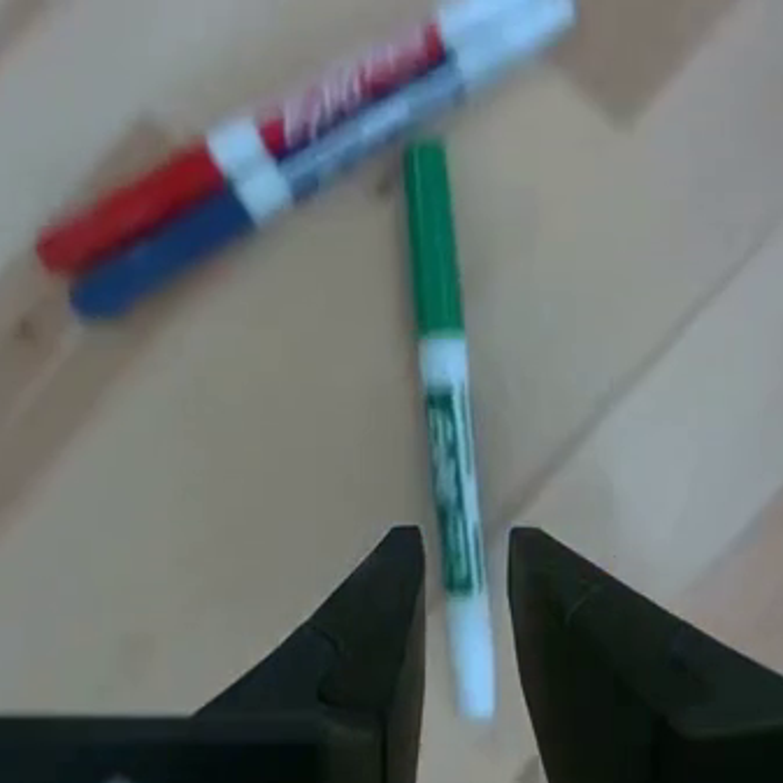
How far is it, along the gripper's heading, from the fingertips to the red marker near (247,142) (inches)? Around 3.5 inches.
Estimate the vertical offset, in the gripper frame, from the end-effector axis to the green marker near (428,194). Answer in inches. Up 1.7 inches.
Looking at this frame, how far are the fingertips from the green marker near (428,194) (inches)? Around 3.8 inches.
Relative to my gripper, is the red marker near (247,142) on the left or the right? Left.
